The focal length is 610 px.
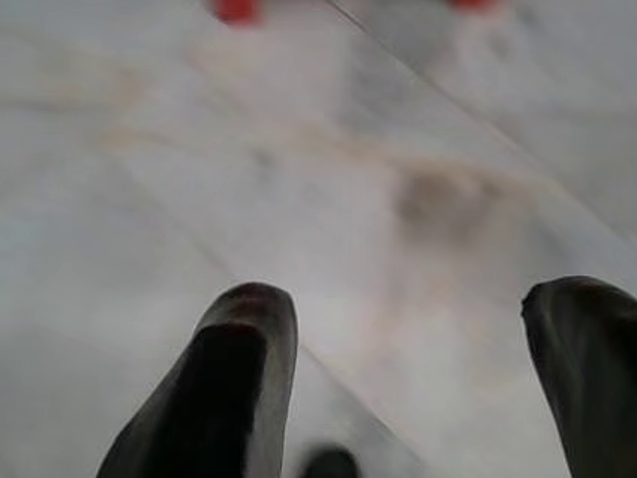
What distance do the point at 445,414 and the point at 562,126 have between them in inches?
14.85

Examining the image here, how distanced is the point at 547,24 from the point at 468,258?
342mm

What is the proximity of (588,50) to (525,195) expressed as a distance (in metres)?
0.233

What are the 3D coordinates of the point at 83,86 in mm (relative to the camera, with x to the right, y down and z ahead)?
(-299, -194, 770)

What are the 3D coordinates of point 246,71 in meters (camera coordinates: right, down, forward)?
(-0.090, -0.209, 0.756)

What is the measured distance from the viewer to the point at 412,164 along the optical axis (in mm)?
699

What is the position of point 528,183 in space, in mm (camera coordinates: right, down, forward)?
(242, -64, 700)

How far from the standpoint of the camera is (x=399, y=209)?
2.243 ft

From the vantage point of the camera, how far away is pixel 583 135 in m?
0.739

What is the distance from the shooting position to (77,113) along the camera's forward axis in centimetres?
76.5

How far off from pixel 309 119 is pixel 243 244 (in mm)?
173

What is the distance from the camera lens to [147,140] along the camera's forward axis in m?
0.749

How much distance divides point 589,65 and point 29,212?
0.728 meters

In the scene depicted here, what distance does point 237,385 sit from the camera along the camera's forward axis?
66 millimetres

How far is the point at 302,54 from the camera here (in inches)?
29.72

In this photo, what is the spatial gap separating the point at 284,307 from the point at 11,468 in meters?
0.699

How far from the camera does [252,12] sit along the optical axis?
73.8cm

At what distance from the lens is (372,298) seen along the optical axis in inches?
25.99

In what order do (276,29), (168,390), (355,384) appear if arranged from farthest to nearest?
(276,29) → (355,384) → (168,390)

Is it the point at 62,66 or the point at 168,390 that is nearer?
the point at 168,390

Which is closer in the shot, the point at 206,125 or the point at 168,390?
the point at 168,390

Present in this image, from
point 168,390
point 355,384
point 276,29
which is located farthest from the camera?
point 276,29
